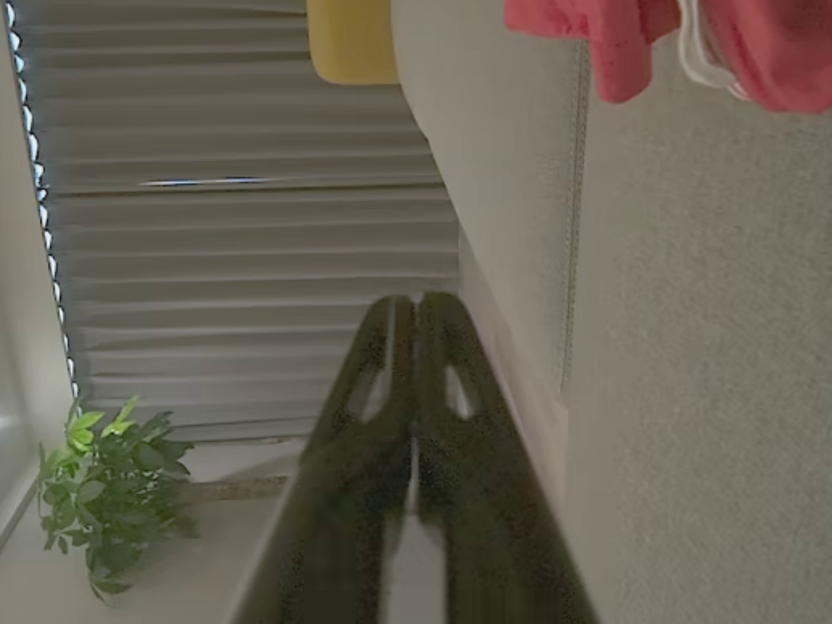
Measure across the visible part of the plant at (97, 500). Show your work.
Physical size ≈ 57.7 cm
Edge pixels: (43, 504), (178, 496)
Size in pixels = √((178 - 43)² + (504 - 496)²) = 135 px
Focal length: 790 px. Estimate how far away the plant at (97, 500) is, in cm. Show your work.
Distance from the camera = focal length × physical size / size in pixels = 790 × 57.7 / 135 = 337.7 cm
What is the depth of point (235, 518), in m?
3.693
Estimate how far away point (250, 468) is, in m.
4.103
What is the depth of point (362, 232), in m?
4.082
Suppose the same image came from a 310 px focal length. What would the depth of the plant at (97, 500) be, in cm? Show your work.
Distance from the camera = focal length × physical size / size in pixels = 310 × 57.7 / 135 = 132.5 cm
